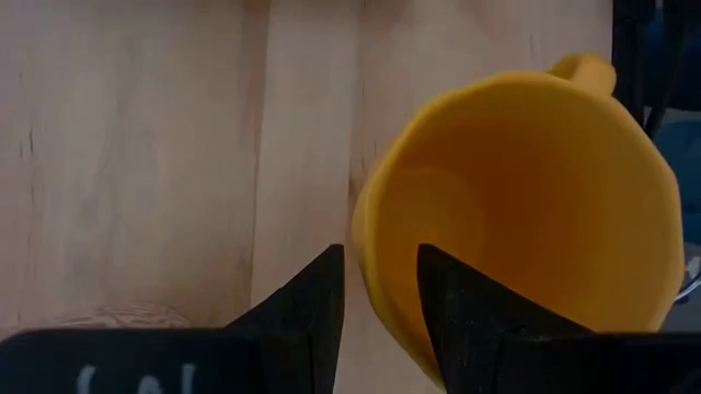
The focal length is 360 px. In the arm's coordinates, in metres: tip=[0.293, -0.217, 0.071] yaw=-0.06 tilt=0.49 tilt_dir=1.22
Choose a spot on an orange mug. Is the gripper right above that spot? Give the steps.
Orange mug: at (526, 208)
Where the gripper would land: (350, 253)
Offset right in the picture ≈ 0.064 m
Offset up in the picture ≈ 0.019 m
Picture right, in the arm's axes = (cos(yaw), sin(yaw)) = (cos(-0.06), sin(-0.06)) = (0.998, -0.060)
Picture up, in the arm's axes = (-sin(yaw), cos(yaw)) = (0.060, 0.998)
Move = offset right × picture right + offset up × picture up = 0.064 × (0.998, -0.060) + 0.019 × (0.060, 0.998) = (0.065, 0.015) m
Goal = tip + move = (0.293, -0.217) + (0.065, 0.015) = (0.358, -0.202) m
Distance to move = √(0.065² + 0.015²) = 0.067 m
Lined up (within 0.02 m)? 0.067 ≥ 0.02, so no
